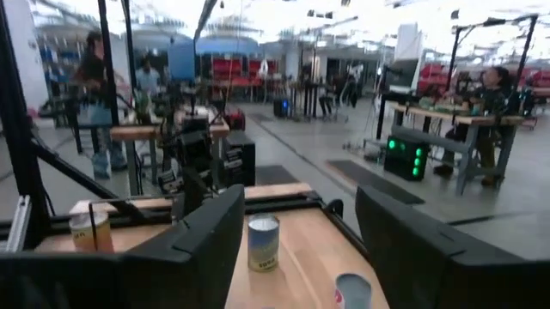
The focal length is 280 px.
> Estimate, in the real 3D scene, the distance from the spot at <104, 16> to the spot at <467, 209>.
about 3.81 metres
> Could you tell me how far apart the spot at <449, 13> and the spot at <330, 160> really are?
about 3.11 metres
> At what distance from the camera does the spot at <265, 45> appear?
about 5.58 metres
